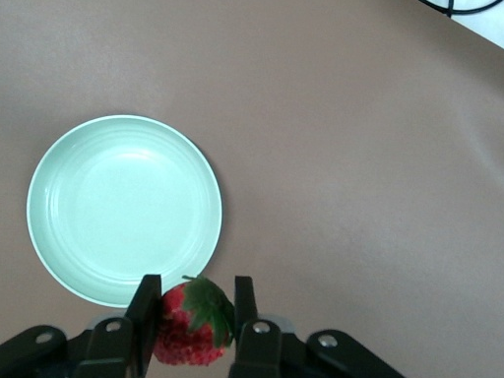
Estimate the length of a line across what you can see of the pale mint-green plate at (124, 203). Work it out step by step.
Physical size ≈ 19.6 cm
Edge pixels: (34, 243), (211, 171)
Apparent size = √((211 - 34)² + (243 - 171)²) = 191 px
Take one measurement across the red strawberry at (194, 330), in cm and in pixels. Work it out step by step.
Physical size ≈ 3.1 cm
Edge pixels: (189, 364), (204, 277)
Apparent size = √((204 - 189)² + (364 - 277)²) = 88 px
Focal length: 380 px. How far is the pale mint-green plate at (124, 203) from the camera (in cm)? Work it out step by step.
Depth = focal length · physical size / apparent size = 380 · 19.6 / 191 = 39.0 cm
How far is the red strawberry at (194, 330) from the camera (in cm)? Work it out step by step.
Depth = focal length · physical size / apparent size = 380 · 3.1 / 88 = 13.4 cm
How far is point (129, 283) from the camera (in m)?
0.406
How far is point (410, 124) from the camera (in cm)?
41.8
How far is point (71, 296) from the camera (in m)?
0.417
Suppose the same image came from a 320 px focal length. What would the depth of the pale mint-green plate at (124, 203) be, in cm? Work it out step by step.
Depth = focal length · physical size / apparent size = 320 · 19.6 / 191 = 32.8 cm
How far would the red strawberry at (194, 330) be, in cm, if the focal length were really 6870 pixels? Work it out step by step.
Depth = focal length · physical size / apparent size = 6870 · 3.1 / 88 = 242.0 cm
